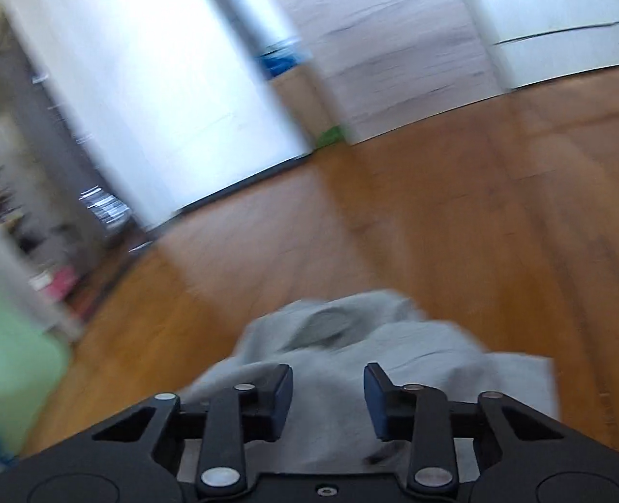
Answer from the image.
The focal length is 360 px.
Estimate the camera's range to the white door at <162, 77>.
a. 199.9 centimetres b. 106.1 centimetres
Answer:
b
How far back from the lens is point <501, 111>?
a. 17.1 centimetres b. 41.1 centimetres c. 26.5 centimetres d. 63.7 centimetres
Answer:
d
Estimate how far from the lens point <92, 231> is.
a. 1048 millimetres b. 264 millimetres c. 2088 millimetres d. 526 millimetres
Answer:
c
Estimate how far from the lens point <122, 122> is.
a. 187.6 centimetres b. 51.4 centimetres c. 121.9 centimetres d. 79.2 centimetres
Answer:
c
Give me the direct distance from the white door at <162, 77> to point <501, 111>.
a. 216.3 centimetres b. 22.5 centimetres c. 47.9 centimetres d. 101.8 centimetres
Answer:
d
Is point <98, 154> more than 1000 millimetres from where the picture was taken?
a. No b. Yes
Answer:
b
